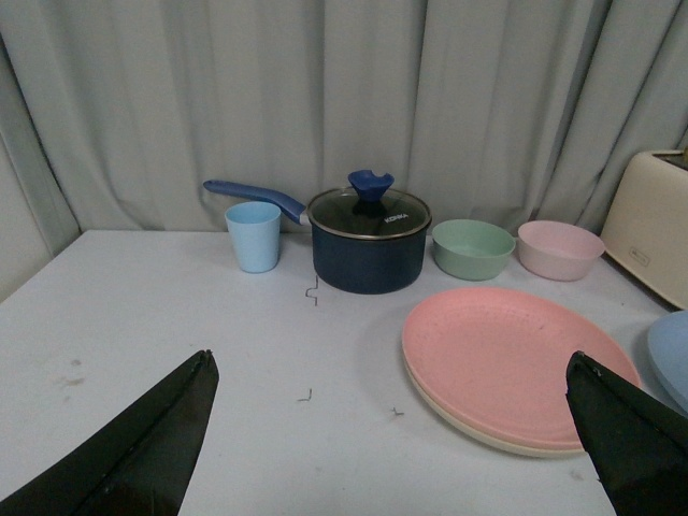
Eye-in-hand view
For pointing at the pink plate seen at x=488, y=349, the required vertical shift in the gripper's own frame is down.
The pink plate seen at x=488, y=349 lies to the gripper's right.
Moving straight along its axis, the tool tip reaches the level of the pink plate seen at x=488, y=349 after 11.1 inches.
